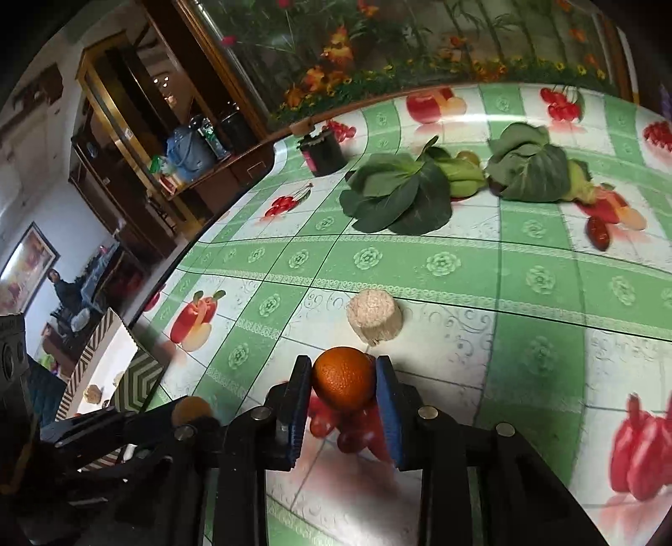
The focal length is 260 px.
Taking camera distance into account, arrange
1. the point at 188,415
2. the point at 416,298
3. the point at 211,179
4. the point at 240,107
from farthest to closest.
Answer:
the point at 211,179 → the point at 240,107 → the point at 416,298 → the point at 188,415

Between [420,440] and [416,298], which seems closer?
[420,440]

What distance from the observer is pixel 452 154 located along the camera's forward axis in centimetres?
26.8

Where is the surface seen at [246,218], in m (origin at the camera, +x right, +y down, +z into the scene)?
(-0.143, -0.126, 0.374)

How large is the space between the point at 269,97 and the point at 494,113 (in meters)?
1.258

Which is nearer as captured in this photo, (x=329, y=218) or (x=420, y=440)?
(x=420, y=440)

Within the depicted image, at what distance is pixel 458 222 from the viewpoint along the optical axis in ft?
0.604

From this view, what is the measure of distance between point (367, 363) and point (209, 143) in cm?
173.9

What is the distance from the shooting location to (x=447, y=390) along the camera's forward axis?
4.50 inches

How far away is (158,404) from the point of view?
7.57 inches

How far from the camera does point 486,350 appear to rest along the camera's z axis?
0.386ft

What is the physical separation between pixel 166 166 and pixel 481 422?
6.831 feet

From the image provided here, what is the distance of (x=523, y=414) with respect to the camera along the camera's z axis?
0.292 ft

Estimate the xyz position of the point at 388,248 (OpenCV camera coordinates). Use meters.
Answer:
(0.039, -0.039, 0.196)

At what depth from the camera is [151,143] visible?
4.430 ft

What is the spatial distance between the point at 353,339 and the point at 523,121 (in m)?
0.362

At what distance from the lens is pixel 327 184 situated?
329 mm

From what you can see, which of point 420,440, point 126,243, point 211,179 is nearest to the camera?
point 420,440

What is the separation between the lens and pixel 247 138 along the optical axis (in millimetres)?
1135

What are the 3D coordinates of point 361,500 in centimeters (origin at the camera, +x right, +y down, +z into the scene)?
(1.1, 9.6, 9.5)

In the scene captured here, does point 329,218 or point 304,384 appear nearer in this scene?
point 304,384

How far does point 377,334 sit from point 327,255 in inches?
4.00

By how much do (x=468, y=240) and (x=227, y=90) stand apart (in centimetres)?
163.6
